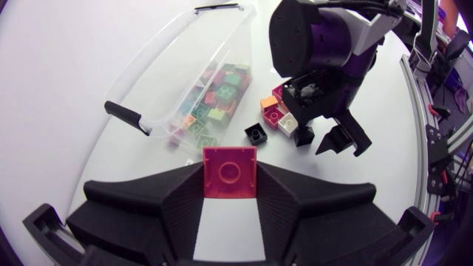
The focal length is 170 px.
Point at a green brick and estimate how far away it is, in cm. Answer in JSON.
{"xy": [227, 92], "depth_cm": 28.5}
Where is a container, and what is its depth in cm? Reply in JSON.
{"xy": [178, 89], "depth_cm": 37.9}
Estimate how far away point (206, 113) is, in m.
0.24
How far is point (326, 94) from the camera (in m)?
0.15
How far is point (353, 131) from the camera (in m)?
0.16
